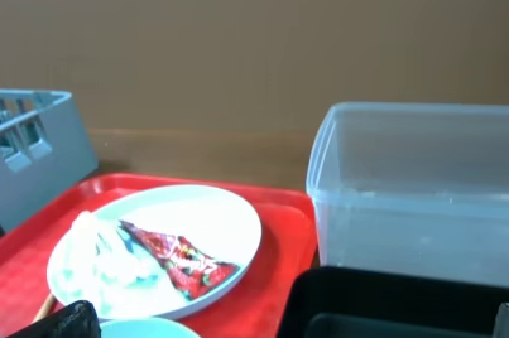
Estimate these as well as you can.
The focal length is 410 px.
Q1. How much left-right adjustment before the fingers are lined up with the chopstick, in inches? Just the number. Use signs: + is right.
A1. -8

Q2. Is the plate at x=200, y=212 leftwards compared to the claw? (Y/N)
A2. Y.

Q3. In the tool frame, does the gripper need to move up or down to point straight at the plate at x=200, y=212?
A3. down

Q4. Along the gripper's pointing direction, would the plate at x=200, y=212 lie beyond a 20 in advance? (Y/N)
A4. N.

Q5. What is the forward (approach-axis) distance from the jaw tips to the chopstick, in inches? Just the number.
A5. 7

